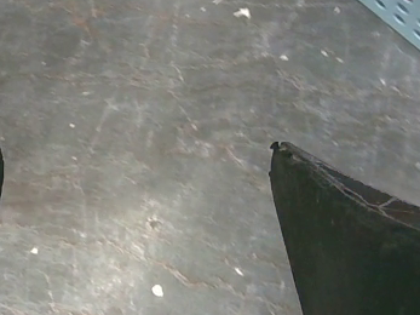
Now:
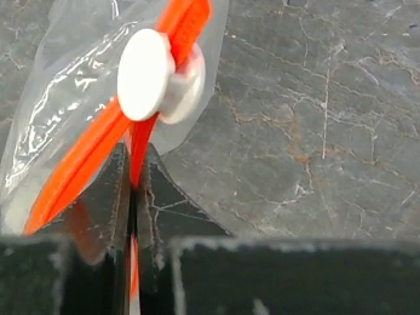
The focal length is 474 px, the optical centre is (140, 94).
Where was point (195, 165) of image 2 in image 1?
[11, 56]
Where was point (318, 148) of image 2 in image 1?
[90, 11]
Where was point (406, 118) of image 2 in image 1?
out of view
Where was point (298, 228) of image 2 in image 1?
[89, 68]
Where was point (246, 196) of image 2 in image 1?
[51, 62]
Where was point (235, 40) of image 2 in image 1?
out of view
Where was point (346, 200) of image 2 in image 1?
[114, 37]
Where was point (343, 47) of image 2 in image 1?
out of view
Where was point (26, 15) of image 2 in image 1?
out of view
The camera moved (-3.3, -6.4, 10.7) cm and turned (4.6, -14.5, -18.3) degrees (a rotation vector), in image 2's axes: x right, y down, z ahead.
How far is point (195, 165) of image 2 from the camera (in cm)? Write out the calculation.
In image 1: (11, 56)
Lens distortion: small
Without the rotation = (11, 56) rotated by (-4.6, 14.5, 18.3) degrees = (144, 76)
Shift in y = 76 - 165 = -89 px
Pixels from centre = 76 - 94 = -18 px
Depth = (focal length * move down - pixels from centre * move ahead) / shift = (474 * (-6.4) - (-18) * 10.7) / (-89) = (-3033.6 - (-192.6)) / (-89) = -2841 / (-89) = 31.9 cm
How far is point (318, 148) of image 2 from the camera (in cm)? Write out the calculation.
In image 1: (90, 11)
Lens distortion: small
Without the rotation = (90, 11) rotated by (-4.6, 14.5, 18.3) degrees = (231, 56)
Shift in y = 56 - 148 = -92 px
Pixels from centre = 56 - 94 = -38 px
Depth = (focal length * move down - pixels from centre * move ahead) / shift = (474 * (-6.4) - (-38) * 10.7) / (-92) = (-3033.6 - (-406.6)) / (-92) = -2627 / (-92) = 28.6 cm
